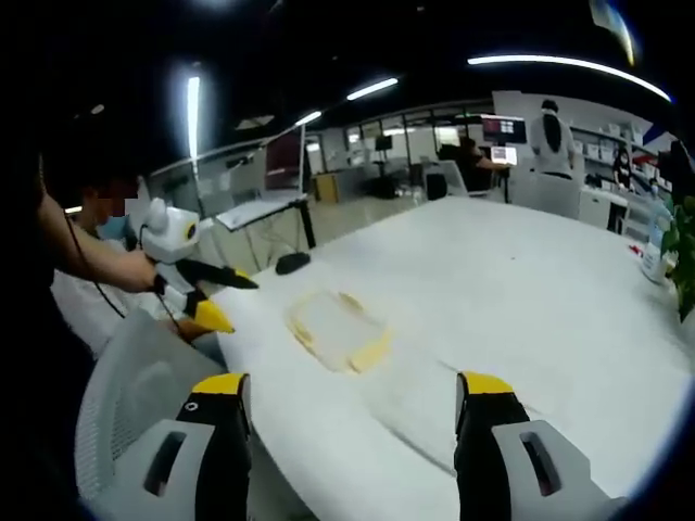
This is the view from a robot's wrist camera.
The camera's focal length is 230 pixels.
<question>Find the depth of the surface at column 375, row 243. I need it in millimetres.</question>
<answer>654 mm</answer>
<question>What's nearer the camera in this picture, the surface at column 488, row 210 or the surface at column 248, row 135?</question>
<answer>the surface at column 488, row 210</answer>
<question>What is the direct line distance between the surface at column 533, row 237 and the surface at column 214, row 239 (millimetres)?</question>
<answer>2232 mm</answer>
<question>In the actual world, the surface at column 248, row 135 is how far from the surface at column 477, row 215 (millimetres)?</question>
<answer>5684 mm</answer>
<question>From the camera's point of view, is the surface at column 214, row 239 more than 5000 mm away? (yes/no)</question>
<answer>no</answer>
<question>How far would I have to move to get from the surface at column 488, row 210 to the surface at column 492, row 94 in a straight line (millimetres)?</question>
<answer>4794 mm</answer>
